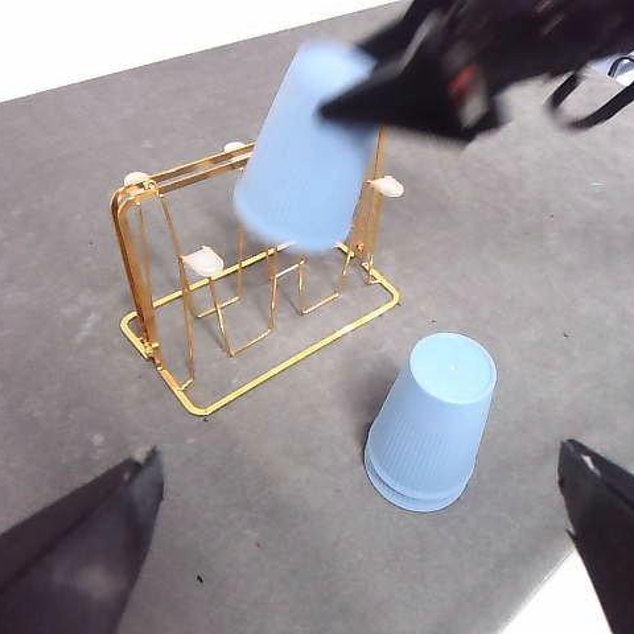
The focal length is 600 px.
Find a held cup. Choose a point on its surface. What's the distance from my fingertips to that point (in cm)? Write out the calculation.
Where the fingertips would meet: at (367, 461), depth ~ 12.3 cm
Held cup: at (303, 147), depth ~ 30.9 cm
Ahead = object depth - fingertip depth = 30.9 - 12.3 = 18.6 cm
Right of the fingertips ~ -3.2 cm
Down from the fingertips ~ -11.7 cm
Straight-line distance = sqrt(ahead**2 + right**2 + down**2) = sqrt(18.6**2 + (-3.2)**2 + (-11.7)**2) = 22.2 cm
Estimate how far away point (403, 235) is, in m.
0.664
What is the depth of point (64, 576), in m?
0.089
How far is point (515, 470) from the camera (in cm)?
48.5
